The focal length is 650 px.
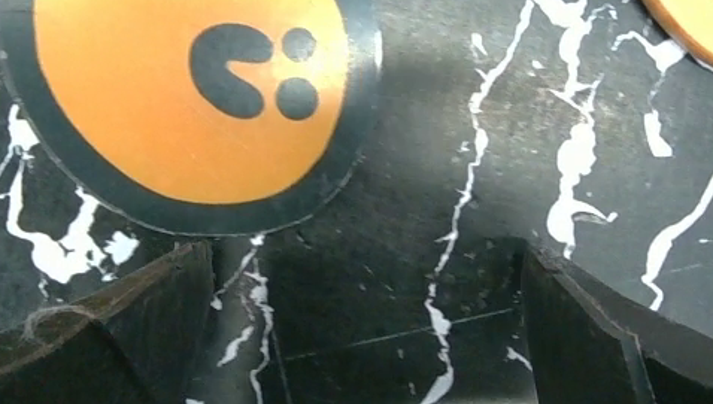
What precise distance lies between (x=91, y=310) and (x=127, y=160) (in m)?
0.06

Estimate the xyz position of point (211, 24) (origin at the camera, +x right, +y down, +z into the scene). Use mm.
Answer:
(-33, -41, 148)

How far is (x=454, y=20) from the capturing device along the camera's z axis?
14.7 centimetres

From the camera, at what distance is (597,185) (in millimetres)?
151

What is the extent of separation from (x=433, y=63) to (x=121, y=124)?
0.07 m

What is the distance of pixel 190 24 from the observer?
149mm

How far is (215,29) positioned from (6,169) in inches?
2.32

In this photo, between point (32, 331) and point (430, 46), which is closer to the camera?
point (32, 331)

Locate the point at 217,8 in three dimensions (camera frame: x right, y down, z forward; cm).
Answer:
(-3.2, -4.4, 14.8)

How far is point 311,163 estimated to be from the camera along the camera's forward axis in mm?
152

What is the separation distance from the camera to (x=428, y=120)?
15.0 centimetres

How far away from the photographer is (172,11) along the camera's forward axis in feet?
0.49

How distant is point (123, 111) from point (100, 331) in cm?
7.0

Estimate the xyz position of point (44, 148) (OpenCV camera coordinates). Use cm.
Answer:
(-7.2, -1.3, 15.4)

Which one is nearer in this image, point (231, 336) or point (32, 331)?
point (32, 331)

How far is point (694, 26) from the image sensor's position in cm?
13.9

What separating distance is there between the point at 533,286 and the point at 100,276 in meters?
0.10

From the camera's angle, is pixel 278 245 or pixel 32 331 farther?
pixel 278 245

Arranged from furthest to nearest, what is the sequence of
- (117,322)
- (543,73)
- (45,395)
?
(543,73) → (117,322) → (45,395)

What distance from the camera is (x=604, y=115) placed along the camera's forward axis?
149mm

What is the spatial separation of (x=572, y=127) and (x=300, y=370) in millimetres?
88

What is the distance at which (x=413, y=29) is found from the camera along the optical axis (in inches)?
5.81

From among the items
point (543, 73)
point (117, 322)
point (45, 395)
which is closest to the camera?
point (45, 395)
